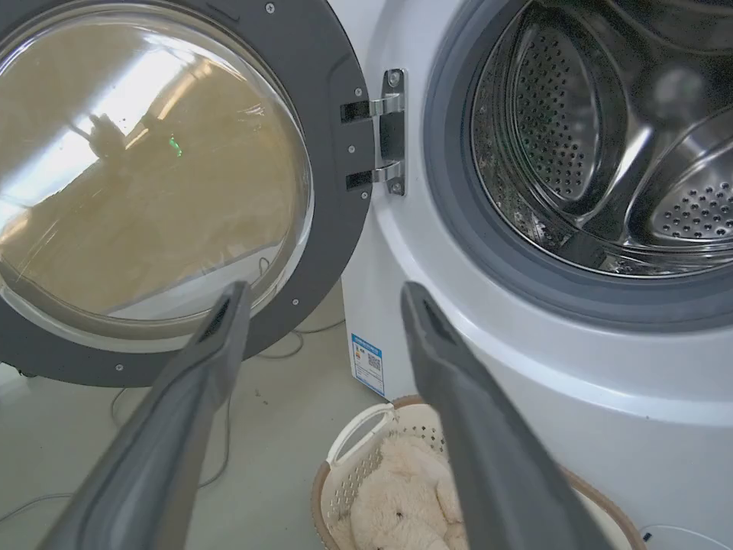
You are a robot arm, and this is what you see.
Q1. If I'm looking through this camera, how far away is the point at column 468, row 499?
1: 71mm 2: 111mm
A1. 1

Q2. quick q: the point at column 329, row 334 farther from cam than the point at column 46, row 175?
1: No 2: Yes
A2. 2

Q3. What's the distance between the point at column 329, row 334 and the point at column 46, row 175?
1: 666mm 2: 1151mm
A3. 1

Q4. Range to the point at column 247, row 85?
1: 176mm 2: 312mm 3: 56mm 4: 99mm
A4. 2

Q5. Checking: how far is the point at column 468, row 499 from the point at column 27, row 496?
1: 424mm 2: 791mm 3: 1477mm 4: 227mm
A5. 2

Q6. What distance separates the point at column 418, row 30 from the point at column 47, row 471?
1: 1629mm 2: 450mm 3: 856mm
A6. 3

